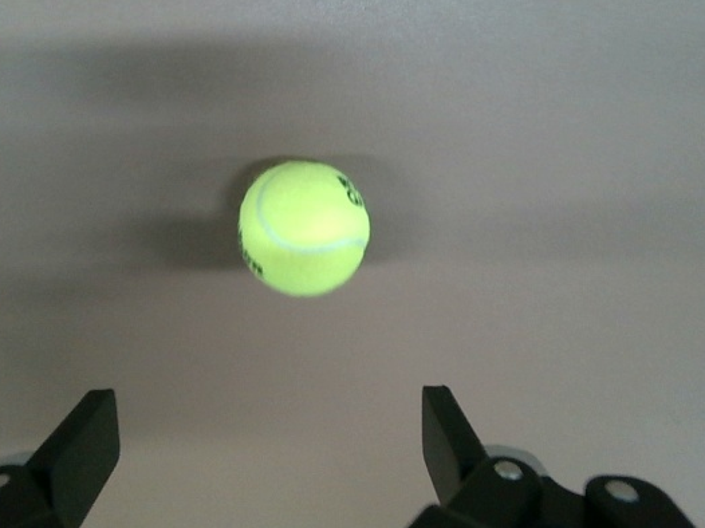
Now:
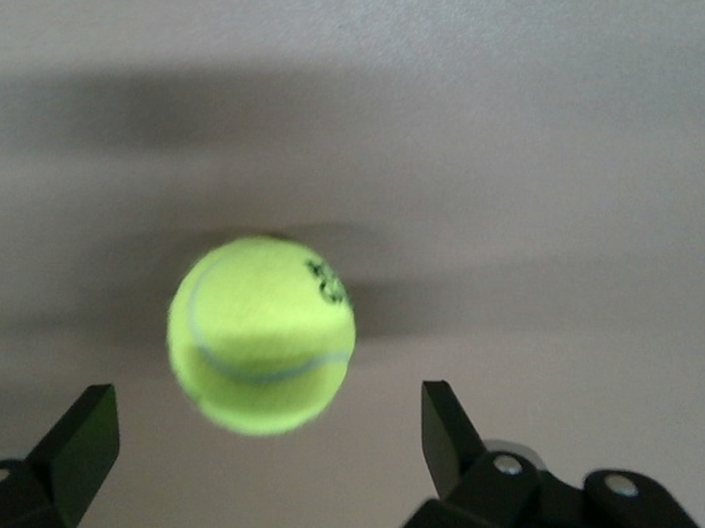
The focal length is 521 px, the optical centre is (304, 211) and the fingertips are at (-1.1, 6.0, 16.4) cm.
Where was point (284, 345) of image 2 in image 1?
[323, 230]
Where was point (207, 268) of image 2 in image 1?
[269, 178]
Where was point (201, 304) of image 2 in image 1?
[266, 201]
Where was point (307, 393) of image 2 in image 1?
[337, 265]
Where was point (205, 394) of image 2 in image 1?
[268, 263]
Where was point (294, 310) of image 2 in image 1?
[330, 207]
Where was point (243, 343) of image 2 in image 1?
[295, 227]
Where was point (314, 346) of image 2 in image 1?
[343, 232]
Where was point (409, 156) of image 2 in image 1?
[414, 107]
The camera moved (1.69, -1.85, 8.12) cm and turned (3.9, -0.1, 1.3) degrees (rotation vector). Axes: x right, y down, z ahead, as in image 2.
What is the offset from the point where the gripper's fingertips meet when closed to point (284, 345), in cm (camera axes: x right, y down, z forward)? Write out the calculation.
In image 1: (323, 230)
Lens distortion: small
Corrected for the turn = (323, 230) rotated by (-3.9, 0.1, -1.3) degrees = (325, 265)
Disparity in y = 265 − 345 = -80 px
Pixels from centre = 265 − 211 = 54 px
Depth = (focal length × move down − pixels from centre × move ahead) ÷ disparity = (521 × (-1.85) − 54 × 8.12) ÷ (-80) = (-963.85 − 438.48) ÷ (-80) = -1402.33 ÷ (-80) = 17.5 cm
Right of the camera = (x − centre x) × depth ÷ focal length = (284 − 304) × 17.5 ÷ 521 = -0.7 cm
Down from the camera = (y − centre y) × depth ÷ focal length = (345 − 211) × 17.5 ÷ 521 = 4.5 cm
From the fingertips = (right, down, depth) − fingertips = (-0.7, 4.5, 17.5) − (-1.1, 6.0, 16.4) = (0.4, -1.5, 1.1) cm
Between the fingers? maybe
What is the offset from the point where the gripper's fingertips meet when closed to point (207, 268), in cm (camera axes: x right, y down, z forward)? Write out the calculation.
In image 1: (269, 178)
Lens distortion: small
Corrected for the turn = (269, 178) rotated by (-3.9, 0.1, -1.3) degrees = (270, 214)
Disparity in x = 270 − 207 = 63 px
Pixels from centre = 270 − 304 = -34 px
Depth = (focal length × move right − pixels from centre × move ahead) ÷ disparity = (521 × 1.69 − (-34) × 8.12) ÷ 63 = (880.49 − (-276.08)) ÷ 63 = 1156.57 ÷ 63 = 18.4 cm
Right of the camera = (x − centre x) × depth ÷ focal length = (207 − 304) × 18.4 ÷ 521 = -3.4 cm
Down from the camera = (y − centre y) × depth ÷ focal length = (268 − 211) × 18.4 ÷ 521 = 2.0 cm
From the fingertips = (right, down, depth) − fingertips = (-3.4, 2.0, 18.4) − (-1.1, 6.0, 16.4) = (-2.3, -4.0, 2.0) cm
Between the fingers? no
